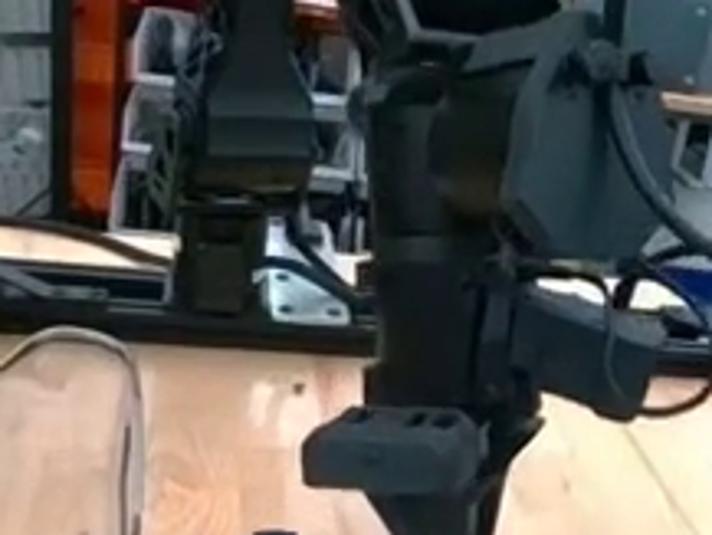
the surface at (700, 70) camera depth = 223.1 cm
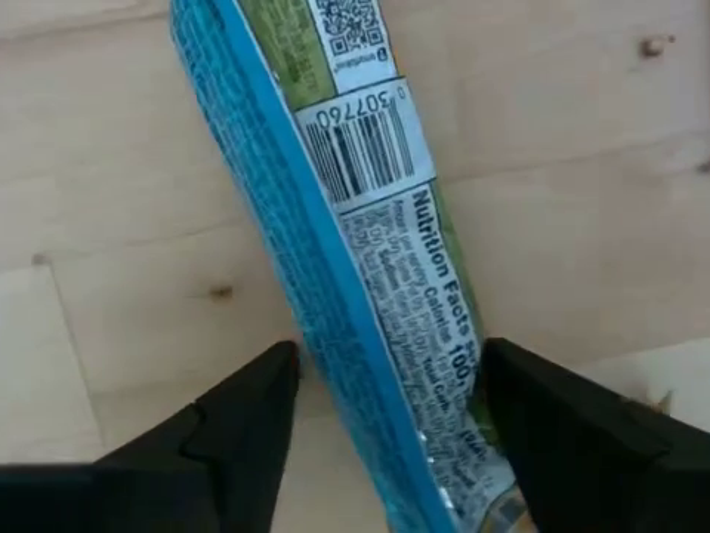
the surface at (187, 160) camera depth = 9.8 cm
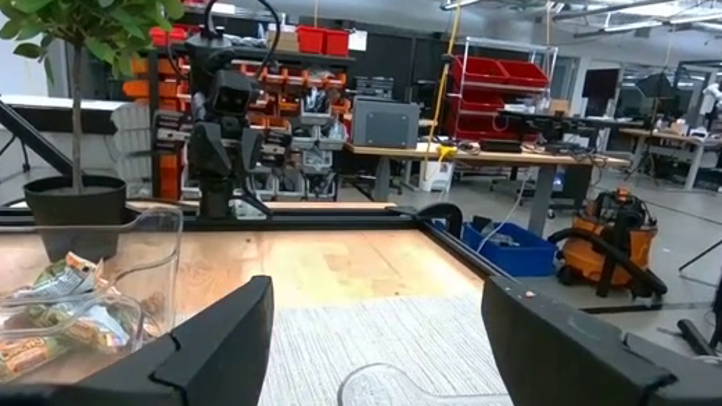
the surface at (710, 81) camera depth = 538.4 cm
